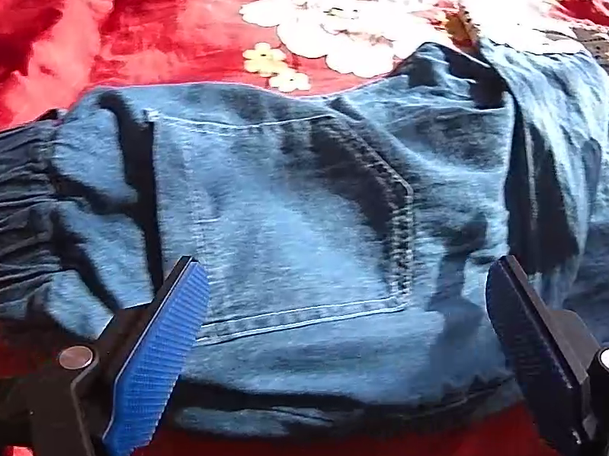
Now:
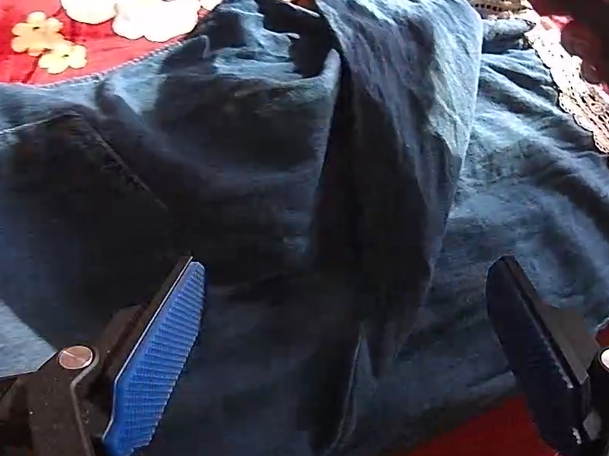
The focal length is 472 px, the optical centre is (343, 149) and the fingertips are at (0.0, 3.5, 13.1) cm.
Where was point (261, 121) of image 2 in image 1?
[464, 135]
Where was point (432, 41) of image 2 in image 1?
[574, 90]
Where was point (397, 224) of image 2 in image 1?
[557, 219]
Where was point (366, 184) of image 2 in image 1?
[534, 188]
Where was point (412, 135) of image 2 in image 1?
[565, 156]
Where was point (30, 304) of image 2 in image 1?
[305, 244]
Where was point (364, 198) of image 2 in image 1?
[534, 197]
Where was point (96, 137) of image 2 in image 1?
[352, 133]
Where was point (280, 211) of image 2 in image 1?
[481, 198]
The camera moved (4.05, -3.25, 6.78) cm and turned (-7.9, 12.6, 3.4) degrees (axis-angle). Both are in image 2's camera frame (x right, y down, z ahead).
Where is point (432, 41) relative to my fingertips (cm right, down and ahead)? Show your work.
Match in image 1: (574, 90)
Lens distortion: too large to triangulate
Estimated depth ~ 25.4 cm
Right of the camera ~ 5.0 cm
Down from the camera ~ -6.0 cm
From the fingertips = (right, down, depth) - fingertips = (5.0, -6.0, 25.4) - (0.0, 3.5, 13.1) = (5.0, -9.5, 12.3) cm
Is that point where the fingertips would close? no
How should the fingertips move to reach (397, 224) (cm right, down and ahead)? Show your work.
Match in image 1: (557, 219)
Lens distortion: large, but it has little effect on this depth
Corrected for the turn = (557, 219) rotated by (7.9, -12.6, -3.4) degrees = (442, 142)
Parallax in y = 142 - 224 = -82 px
Pixels from centre = 142 - 149 = -7 px
Depth = (focal length * move down - pixels from centre * move ahead) / parallax = (472 * (-3.25) - (-7) * 6.78) / (-82) = (-1534 - (-47.46)) / (-82) = -1486.54 / (-82) = 18.1 cm
Right of the camera = (x - centre x) * depth / focal length = (397 - 343) * 18.1 / 472 = 2.1 cm
Down from the camera = (y - centre y) * depth / focal length = (224 - 149) * 18.1 / 472 = 2.9 cm
From the fingertips = (right, down, depth) - fingertips = (2.1, 2.9, 18.1) - (0.0, 3.5, 13.1) = (2.1, -0.6, 5.0) cm
Is that point where the fingertips would close? no
